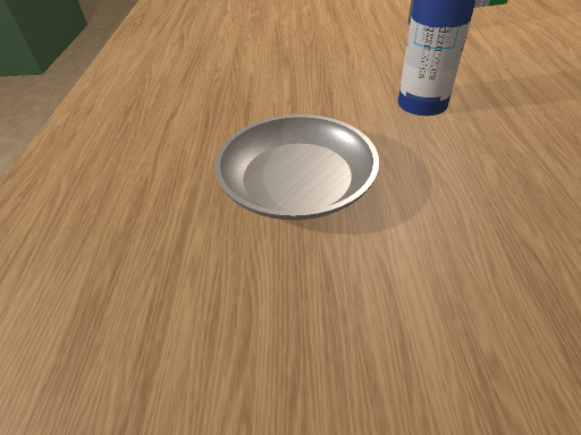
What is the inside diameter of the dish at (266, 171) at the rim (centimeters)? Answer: ~12.2 cm
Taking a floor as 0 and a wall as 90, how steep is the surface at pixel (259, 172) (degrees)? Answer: ~0 deg
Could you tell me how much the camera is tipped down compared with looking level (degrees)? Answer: ~45 deg
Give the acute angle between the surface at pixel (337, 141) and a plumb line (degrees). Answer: ~50 deg
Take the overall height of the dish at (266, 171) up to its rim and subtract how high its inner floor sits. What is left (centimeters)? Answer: ~1.8 cm
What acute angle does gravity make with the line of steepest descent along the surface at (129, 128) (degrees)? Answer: ~90 deg
